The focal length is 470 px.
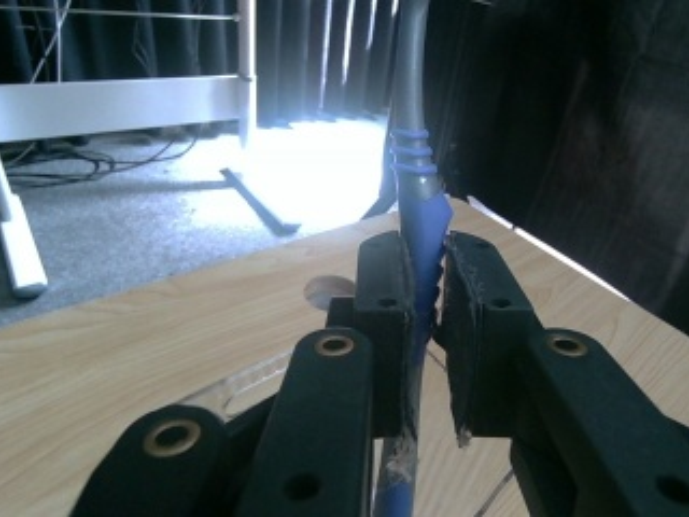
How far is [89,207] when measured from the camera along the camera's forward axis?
1447mm

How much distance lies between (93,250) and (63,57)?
0.733 meters

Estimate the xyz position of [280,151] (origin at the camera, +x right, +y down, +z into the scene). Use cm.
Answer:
(-26.2, -44.9, 198.2)

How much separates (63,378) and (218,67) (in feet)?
5.780

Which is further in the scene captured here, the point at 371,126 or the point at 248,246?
the point at 371,126

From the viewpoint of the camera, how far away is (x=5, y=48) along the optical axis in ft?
4.873

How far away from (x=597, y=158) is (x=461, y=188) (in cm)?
47.8

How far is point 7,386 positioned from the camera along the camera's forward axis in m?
0.296

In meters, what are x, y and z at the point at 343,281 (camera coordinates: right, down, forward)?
(0.000, 0.020, 0.422)

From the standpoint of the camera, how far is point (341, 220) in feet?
5.192

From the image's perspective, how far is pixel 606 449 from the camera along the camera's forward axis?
2.02 inches

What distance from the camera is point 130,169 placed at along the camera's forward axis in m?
1.676

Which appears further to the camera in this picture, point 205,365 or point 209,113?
point 209,113

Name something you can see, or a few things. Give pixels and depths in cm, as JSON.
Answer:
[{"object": "toothbrush handle", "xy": [420, 205], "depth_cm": 9.8}]

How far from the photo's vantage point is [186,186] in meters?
1.622

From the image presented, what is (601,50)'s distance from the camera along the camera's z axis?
1169mm

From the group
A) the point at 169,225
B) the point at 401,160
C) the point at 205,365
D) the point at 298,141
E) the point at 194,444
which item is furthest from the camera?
the point at 298,141

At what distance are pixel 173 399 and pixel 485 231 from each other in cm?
37.0
